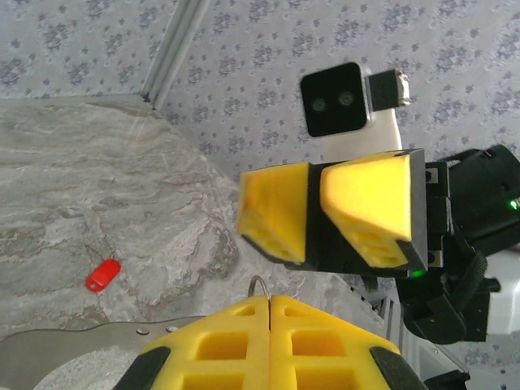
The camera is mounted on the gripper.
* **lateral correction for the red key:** Left.
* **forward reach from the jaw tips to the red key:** 0.22 m.
